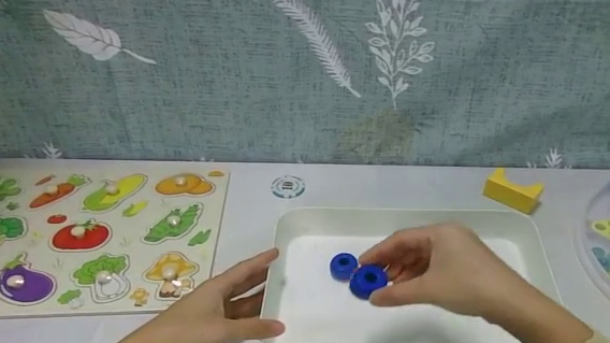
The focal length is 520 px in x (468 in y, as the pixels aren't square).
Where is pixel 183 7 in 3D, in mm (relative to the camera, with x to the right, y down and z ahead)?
(-120, -181, 577)

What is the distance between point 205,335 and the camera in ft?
1.29

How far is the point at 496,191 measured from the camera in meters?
0.59

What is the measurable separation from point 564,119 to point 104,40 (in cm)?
52.7

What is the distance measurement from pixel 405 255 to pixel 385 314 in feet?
0.38

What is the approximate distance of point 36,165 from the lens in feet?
2.21

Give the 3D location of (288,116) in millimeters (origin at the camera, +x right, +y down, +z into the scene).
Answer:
(-17, -71, 643)

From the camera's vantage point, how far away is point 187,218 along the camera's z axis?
59.2 cm

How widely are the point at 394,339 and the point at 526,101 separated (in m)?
0.35

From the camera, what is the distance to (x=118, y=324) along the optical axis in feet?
1.59

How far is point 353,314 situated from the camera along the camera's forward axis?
0.48 metres

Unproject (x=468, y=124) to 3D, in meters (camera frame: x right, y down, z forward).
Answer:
(0.199, -0.063, 0.621)

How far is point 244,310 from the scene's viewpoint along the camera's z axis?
0.47m

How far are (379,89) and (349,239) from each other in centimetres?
19.4

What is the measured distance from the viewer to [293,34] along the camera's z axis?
581mm

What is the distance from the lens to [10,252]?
56.4cm
